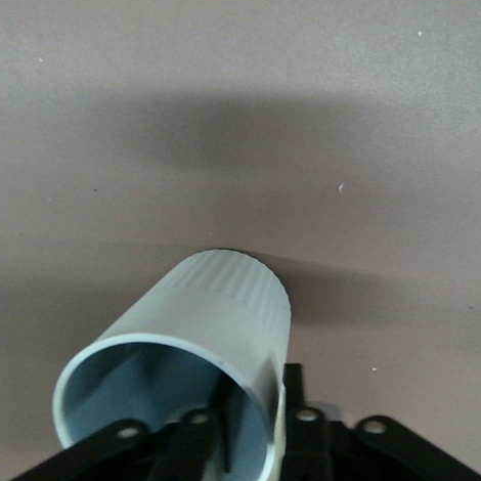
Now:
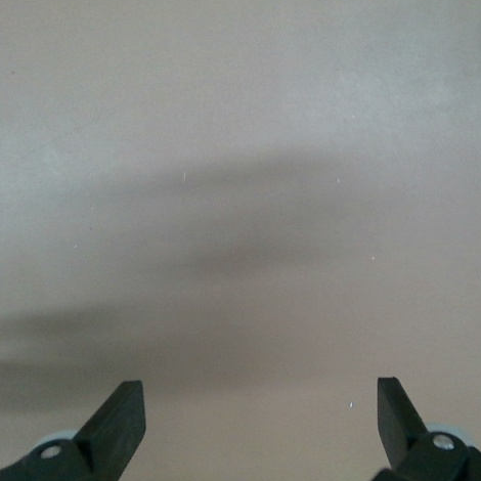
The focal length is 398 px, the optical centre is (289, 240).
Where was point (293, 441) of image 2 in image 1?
out of view
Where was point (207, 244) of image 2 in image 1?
[14, 252]
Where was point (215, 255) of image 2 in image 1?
[30, 279]
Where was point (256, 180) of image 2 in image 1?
[136, 138]
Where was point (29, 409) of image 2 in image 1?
out of view
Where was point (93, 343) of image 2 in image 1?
out of view
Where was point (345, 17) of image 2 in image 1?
out of view
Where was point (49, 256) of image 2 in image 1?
out of view
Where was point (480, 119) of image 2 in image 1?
out of view
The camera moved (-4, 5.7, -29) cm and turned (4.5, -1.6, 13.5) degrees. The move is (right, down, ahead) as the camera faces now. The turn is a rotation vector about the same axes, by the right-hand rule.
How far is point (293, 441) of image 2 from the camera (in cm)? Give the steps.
Match in image 1: out of view, so can't triangulate
Depth by eye ≈ 59.5 cm
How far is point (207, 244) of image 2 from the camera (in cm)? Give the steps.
Match in image 1: (14, 252)
Lens distortion: small
Without the rotation = (14, 252) rotated by (-4.5, 1.6, -13.5) degrees = (41, 345)
Disparity in x = 41 - 207 = -166 px
Pixels from centre = 41 - 289 = -248 px
Depth = (focal length × move right - pixels from centre × move ahead) / disparity = (398 × (-4) - (-248) × (-29)) / (-166) = (-1592 - 7192) / (-166) = -8784 / (-166) = 52.9 cm
